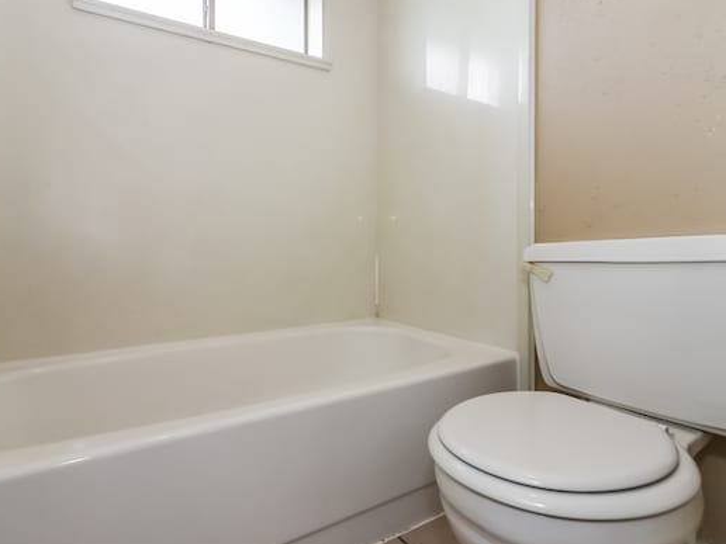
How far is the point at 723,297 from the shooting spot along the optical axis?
78cm

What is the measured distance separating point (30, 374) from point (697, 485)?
1482mm

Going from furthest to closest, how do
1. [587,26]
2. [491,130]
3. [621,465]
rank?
[491,130], [587,26], [621,465]

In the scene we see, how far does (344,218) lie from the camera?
1.74 m

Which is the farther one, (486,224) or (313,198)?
(313,198)

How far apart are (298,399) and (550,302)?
678 millimetres

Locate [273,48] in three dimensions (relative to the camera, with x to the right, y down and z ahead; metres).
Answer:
(-0.34, -0.85, 1.51)

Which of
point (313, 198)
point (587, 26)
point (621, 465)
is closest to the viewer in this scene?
point (621, 465)

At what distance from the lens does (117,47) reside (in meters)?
1.23

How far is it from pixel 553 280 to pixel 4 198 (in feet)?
5.00

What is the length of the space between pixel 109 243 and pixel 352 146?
102 centimetres

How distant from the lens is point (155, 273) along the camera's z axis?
4.35 feet

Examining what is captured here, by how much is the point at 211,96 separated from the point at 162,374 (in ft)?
3.16

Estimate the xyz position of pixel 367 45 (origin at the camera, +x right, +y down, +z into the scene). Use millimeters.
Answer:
(18, -993, 1772)

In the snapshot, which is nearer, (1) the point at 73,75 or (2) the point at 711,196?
(2) the point at 711,196

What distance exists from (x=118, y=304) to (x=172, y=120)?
25.0 inches

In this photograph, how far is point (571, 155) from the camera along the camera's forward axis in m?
1.15

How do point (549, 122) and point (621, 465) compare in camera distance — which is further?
point (549, 122)

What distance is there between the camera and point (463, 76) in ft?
4.61

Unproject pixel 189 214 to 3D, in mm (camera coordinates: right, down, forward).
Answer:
(-605, -200, 1376)

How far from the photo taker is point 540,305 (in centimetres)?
109

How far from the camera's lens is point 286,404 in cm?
86

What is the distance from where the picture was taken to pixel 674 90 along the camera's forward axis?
37.2 inches
